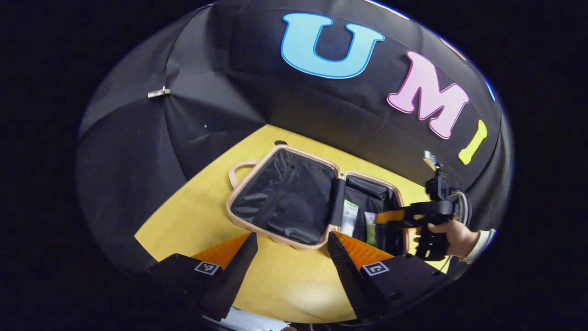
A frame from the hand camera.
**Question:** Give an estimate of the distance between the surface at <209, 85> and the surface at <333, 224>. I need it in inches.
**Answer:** 29.1in.

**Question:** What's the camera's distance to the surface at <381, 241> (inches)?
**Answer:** 12.3in.

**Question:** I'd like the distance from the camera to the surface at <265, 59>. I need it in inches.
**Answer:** 15.3in.

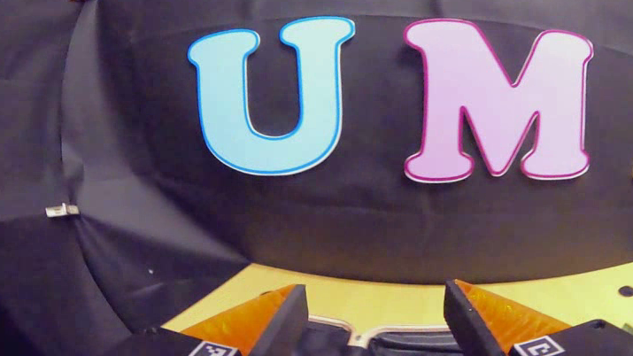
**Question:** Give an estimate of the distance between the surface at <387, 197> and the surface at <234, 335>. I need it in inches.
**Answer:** 16.7in.

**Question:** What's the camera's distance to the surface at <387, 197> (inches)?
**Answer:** 19.3in.

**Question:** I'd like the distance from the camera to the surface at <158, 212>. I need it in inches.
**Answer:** 27.2in.

